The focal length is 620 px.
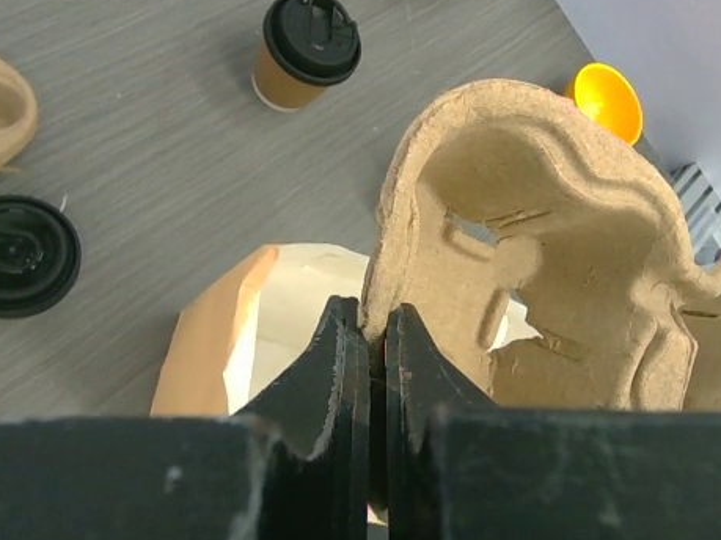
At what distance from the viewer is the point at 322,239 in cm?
59.8

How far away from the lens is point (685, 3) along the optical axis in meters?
0.736

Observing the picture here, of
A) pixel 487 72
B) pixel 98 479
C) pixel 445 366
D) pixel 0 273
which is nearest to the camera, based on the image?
pixel 98 479

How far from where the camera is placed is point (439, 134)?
0.131 m

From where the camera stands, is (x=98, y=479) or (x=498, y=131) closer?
(x=98, y=479)

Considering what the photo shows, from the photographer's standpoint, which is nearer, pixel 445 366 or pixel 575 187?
pixel 445 366

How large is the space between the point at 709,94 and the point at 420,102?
417 mm

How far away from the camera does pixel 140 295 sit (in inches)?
20.45

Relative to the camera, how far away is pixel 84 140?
0.523 meters

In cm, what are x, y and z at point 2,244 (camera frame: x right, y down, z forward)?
(-25.6, -1.9, 44.9)

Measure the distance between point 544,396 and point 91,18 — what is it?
53.3 cm

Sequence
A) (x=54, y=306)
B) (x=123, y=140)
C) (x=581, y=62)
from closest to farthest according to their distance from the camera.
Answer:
(x=54, y=306) < (x=123, y=140) < (x=581, y=62)

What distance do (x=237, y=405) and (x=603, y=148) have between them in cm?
19.4

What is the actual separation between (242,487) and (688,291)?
0.187 m

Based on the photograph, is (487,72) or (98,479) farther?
(487,72)

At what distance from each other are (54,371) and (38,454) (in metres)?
0.503

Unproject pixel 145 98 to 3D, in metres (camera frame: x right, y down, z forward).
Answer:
(-0.193, -0.155, 0.552)

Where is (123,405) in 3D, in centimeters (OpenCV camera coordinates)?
(-18.6, 10.6, 49.9)

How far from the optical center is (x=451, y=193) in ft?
0.559

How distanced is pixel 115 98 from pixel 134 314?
191 millimetres

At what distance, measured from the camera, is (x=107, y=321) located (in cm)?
50.6

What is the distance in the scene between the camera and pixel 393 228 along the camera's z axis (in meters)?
0.128

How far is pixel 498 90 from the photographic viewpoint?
0.133 meters
